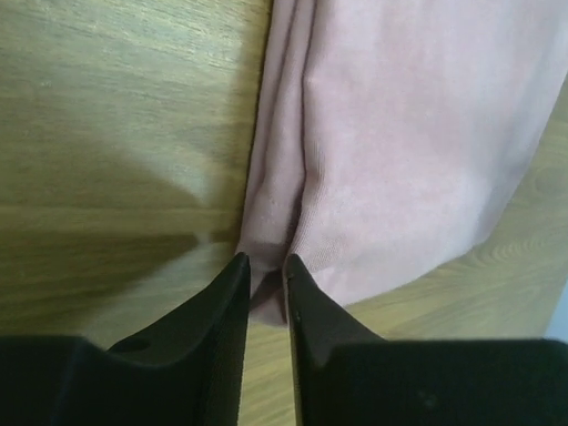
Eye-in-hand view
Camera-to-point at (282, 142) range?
5.8 inches.
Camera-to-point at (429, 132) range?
7.7 inches.
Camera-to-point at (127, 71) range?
4.7 inches.
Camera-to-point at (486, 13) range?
7.8 inches.
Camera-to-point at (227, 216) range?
6.4 inches.
